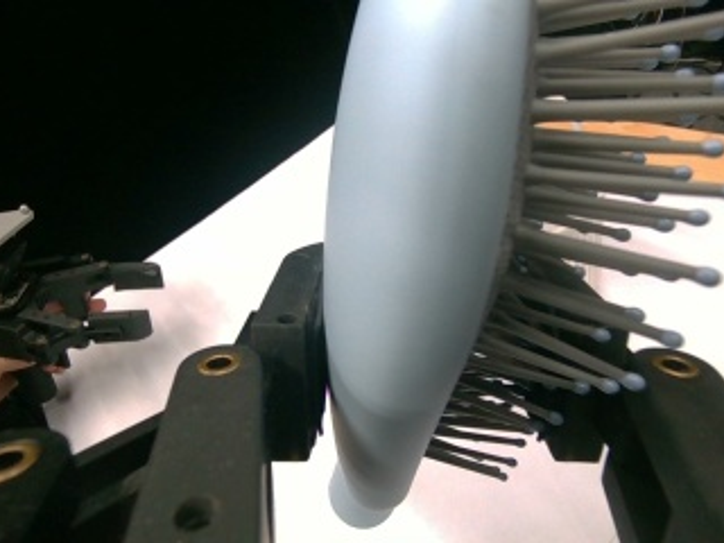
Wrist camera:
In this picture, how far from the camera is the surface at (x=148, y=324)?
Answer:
0.371 m
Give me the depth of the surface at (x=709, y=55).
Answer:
1.607 m
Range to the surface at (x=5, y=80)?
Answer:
0.883 m
